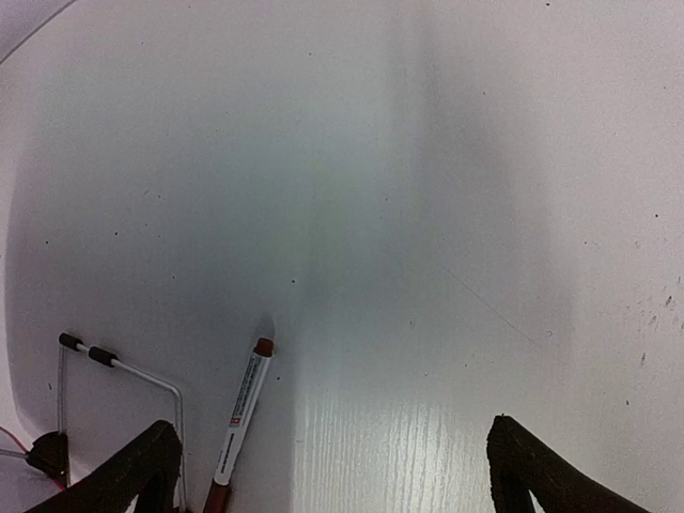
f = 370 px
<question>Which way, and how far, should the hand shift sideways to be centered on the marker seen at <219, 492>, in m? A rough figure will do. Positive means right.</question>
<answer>-0.08</answer>
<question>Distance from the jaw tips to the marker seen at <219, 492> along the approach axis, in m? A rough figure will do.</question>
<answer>0.05</answer>
